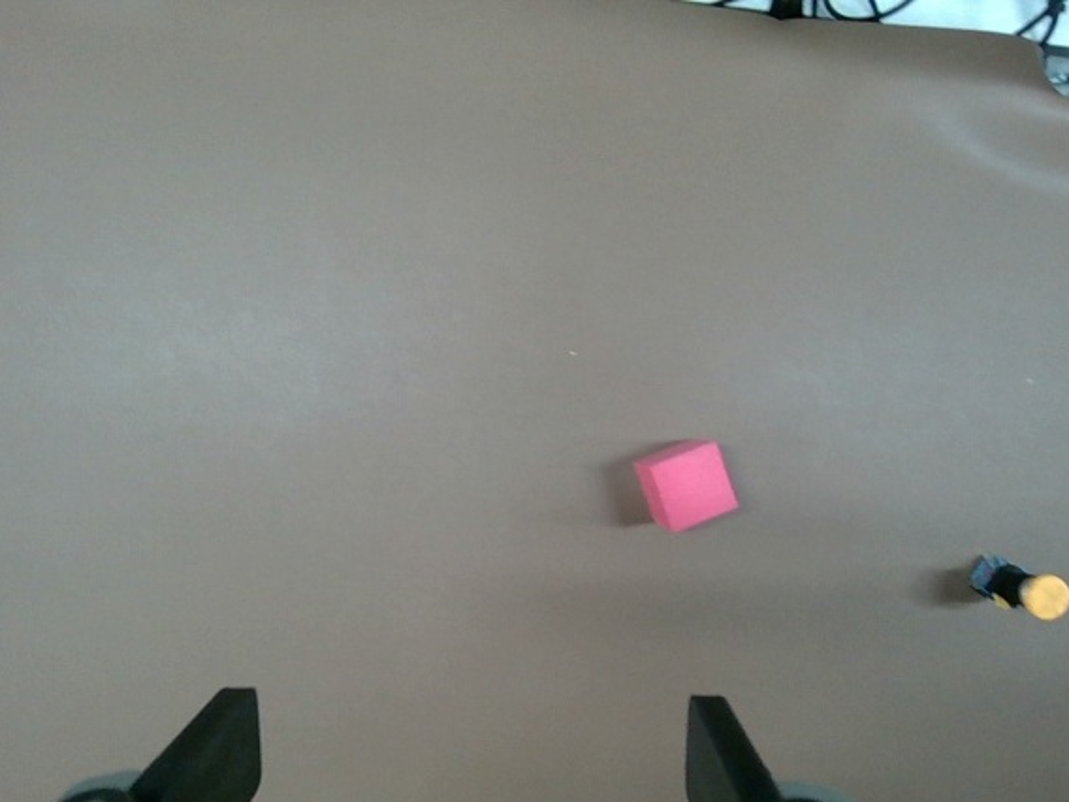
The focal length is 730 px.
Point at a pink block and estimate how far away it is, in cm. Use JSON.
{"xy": [684, 479], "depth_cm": 60.3}
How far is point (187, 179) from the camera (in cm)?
61.8
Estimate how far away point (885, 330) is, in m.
0.667
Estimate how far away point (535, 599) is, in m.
0.662
